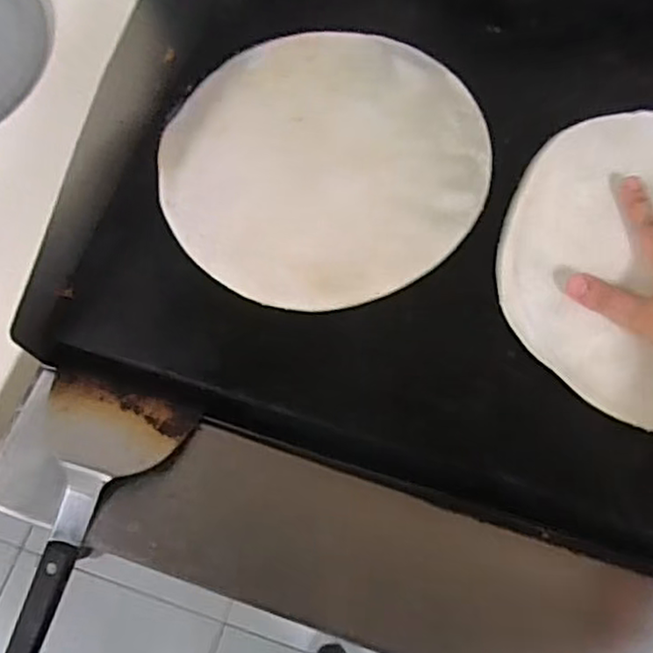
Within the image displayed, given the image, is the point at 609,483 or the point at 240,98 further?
the point at 240,98

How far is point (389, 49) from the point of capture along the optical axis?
1.858 feet

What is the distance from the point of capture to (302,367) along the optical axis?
1.518 feet

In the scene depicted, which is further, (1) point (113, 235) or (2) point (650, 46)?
(2) point (650, 46)

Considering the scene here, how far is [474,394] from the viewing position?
1.462ft

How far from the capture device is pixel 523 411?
1.442 feet

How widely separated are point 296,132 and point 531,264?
211 millimetres

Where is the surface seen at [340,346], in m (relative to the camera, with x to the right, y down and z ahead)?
(0.010, 0.013, 0.458)

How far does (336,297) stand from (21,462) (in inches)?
9.56

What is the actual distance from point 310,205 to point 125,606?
3.263 ft

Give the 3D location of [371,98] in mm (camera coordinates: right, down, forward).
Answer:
(37, -186, 544)

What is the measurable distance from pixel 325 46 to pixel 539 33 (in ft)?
0.62

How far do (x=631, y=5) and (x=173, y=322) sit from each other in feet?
1.55

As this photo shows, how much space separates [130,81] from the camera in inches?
19.51

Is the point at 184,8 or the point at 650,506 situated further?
the point at 184,8

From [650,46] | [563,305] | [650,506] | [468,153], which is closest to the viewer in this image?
[650,506]

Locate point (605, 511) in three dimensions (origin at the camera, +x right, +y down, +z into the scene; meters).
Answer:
(0.177, 0.117, 0.425)

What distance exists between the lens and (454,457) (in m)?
0.44

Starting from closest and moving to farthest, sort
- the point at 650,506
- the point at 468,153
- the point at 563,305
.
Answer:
1. the point at 650,506
2. the point at 563,305
3. the point at 468,153

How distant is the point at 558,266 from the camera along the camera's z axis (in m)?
0.48

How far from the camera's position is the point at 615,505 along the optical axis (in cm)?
42.5

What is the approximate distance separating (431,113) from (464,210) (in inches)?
3.62

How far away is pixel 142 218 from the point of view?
50.2 cm
